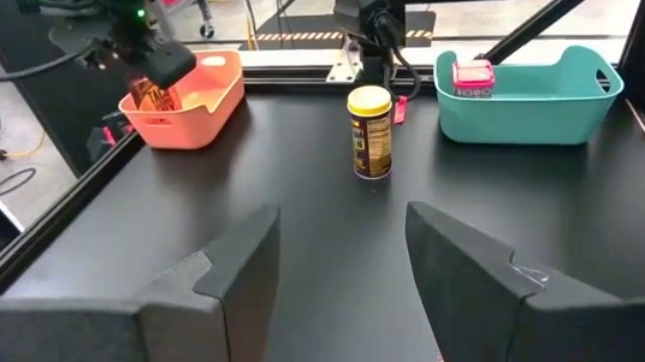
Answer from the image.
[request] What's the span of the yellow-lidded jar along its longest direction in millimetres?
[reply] 115
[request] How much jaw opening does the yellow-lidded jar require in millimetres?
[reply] 43
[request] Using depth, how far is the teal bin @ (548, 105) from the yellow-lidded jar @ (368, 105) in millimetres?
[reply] 206
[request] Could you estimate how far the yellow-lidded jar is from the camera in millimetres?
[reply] 436
